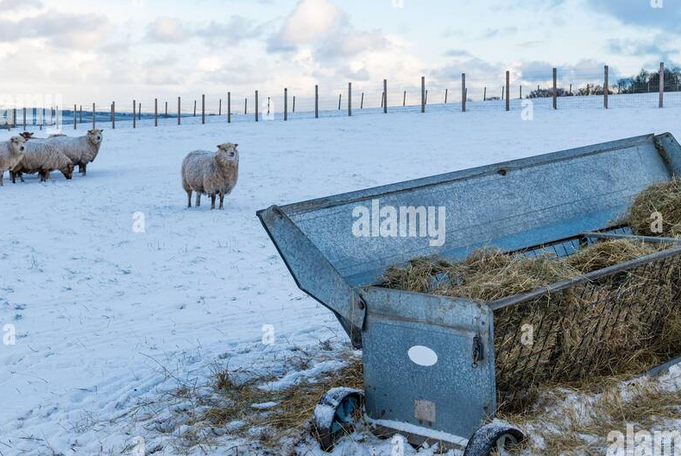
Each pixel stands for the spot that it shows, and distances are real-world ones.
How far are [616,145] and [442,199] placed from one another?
2.38 meters

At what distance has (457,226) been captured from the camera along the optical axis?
20.5 ft

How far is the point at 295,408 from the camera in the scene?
17.8ft

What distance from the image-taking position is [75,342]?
7.39 meters

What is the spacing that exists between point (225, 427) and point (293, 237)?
1205 millimetres

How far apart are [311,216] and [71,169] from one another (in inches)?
695

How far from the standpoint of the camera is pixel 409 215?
590 centimetres

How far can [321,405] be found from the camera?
4.90m

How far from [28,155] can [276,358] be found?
16772 millimetres

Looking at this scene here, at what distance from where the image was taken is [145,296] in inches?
362

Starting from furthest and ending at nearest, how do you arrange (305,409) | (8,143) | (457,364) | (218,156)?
(8,143) > (218,156) > (305,409) > (457,364)

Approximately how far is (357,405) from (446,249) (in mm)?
1535

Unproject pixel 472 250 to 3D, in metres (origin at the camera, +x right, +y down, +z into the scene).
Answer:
(0.95, 0.16, 6.22)

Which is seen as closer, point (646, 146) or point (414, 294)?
point (414, 294)

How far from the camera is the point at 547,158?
7.10m

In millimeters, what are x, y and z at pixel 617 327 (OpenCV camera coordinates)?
(1694, 608, 5229)

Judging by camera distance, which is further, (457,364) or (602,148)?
(602,148)

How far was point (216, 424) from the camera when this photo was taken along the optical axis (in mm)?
5252

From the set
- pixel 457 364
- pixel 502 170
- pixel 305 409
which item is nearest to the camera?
pixel 457 364

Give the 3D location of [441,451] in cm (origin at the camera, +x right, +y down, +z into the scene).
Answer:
(53, 117, 453)

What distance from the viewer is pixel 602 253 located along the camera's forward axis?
211 inches

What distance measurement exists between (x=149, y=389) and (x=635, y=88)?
41590mm

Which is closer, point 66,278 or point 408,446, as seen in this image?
point 408,446
